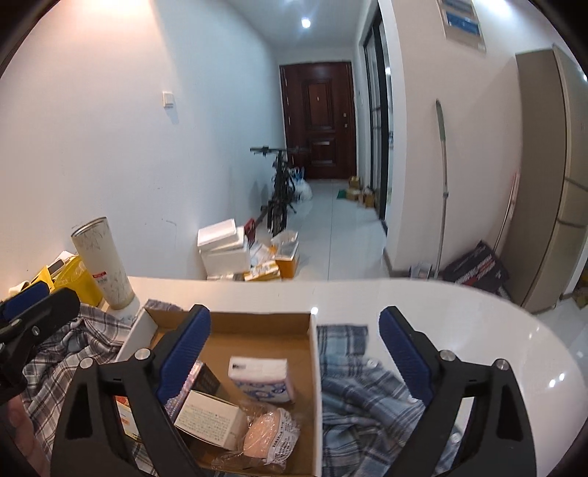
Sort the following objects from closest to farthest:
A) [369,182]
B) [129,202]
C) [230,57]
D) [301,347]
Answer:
[301,347] → [129,202] → [230,57] → [369,182]

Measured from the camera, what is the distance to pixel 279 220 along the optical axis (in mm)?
1776

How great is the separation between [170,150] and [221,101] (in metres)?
0.765

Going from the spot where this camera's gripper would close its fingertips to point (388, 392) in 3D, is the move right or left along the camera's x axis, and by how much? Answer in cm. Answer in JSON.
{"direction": "right", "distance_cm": 10.1}

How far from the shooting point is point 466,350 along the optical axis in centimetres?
21.2

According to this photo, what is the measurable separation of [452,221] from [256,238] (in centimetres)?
164.0

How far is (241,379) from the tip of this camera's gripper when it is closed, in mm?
86

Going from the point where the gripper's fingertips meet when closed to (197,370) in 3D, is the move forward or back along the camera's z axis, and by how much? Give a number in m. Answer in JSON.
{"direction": "forward", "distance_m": 0.049}

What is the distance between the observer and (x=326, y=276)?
1.568 metres

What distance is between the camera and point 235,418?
0.140 meters

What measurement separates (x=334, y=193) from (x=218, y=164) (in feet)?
6.653

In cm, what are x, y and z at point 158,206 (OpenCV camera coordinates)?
(-66.6, -19.3, 96.9)

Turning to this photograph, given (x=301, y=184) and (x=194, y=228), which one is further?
(x=301, y=184)

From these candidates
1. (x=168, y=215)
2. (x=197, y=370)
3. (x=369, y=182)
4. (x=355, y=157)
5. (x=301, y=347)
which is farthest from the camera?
(x=355, y=157)

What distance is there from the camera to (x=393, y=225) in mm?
1450

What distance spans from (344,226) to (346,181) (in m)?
1.807

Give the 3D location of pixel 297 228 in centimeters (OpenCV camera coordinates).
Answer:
(4.6, -17.5, 229.8)

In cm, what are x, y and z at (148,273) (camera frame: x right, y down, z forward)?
(-68.1, 13.3, 90.2)

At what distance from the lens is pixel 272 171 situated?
9.620 feet

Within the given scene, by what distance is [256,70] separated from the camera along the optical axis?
2.022 metres

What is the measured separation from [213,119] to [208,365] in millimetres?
1631

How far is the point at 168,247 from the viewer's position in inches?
41.43

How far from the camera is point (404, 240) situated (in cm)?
129.5

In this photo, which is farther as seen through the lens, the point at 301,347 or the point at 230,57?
the point at 230,57

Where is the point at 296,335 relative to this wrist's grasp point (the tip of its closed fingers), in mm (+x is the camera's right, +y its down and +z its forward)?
(4, 74, 132)

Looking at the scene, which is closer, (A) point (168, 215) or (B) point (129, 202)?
(B) point (129, 202)

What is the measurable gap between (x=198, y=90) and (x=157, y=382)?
63.55 inches
